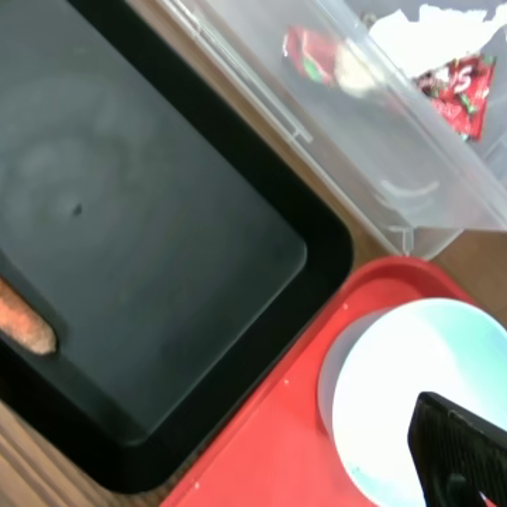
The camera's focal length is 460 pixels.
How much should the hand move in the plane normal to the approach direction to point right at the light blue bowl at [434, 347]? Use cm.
It's 15.4cm to the right and 10.7cm down.
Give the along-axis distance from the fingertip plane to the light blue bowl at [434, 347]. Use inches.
6.4in or so.
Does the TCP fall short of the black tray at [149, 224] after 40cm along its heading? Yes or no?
no
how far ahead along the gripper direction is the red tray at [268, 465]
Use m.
Estimated 0.124m.
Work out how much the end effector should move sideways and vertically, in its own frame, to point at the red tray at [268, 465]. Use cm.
To center the red tray at [268, 465] on the tool axis, the gripper moves 4.8cm to the right and 16.8cm down.
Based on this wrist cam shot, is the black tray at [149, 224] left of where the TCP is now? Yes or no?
yes
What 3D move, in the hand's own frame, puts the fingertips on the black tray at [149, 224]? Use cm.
It's 2.4cm to the left, 3.0cm down and 17.8cm forward.
